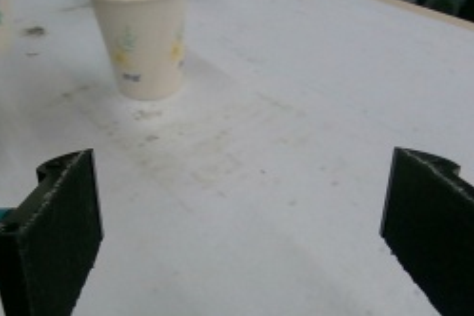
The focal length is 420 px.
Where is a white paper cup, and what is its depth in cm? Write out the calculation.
Position in the image: (138, 40)
Edge pixels: (103, 35), (181, 35)
Size in pixels = 181 − 103 = 78 px
Real size ≈ 5.5 cm
Depth = focal length × real size / size in pixels = 420 × 5.5 / 78 = 29.6 cm
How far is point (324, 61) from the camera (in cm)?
36.5
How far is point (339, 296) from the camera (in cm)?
19.8
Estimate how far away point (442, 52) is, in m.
0.373
